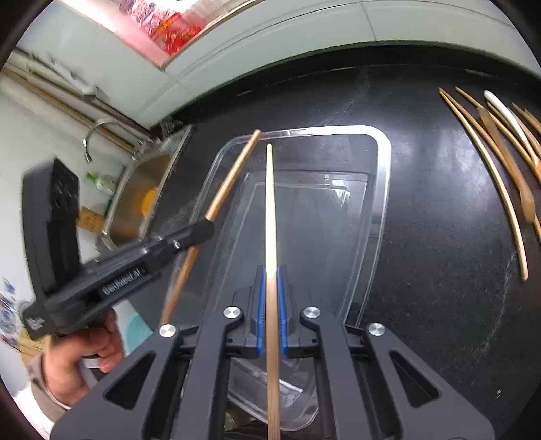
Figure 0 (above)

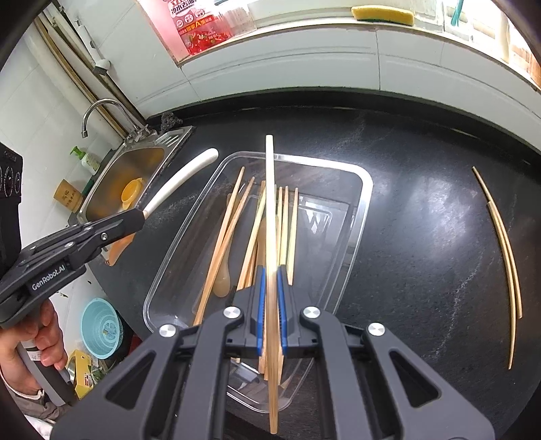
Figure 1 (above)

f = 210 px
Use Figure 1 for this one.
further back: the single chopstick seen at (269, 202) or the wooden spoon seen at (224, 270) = wooden spoon
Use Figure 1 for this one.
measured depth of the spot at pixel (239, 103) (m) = 0.43
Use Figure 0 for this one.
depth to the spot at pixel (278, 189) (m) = 0.24
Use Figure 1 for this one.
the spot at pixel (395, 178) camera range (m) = 0.24
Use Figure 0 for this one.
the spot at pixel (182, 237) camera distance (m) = 0.15
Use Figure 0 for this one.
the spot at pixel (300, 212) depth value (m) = 0.22
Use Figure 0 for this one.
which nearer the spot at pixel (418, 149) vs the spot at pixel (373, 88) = spot at pixel (418, 149)
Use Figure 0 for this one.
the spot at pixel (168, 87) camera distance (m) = 0.39
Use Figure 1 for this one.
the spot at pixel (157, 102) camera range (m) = 0.52
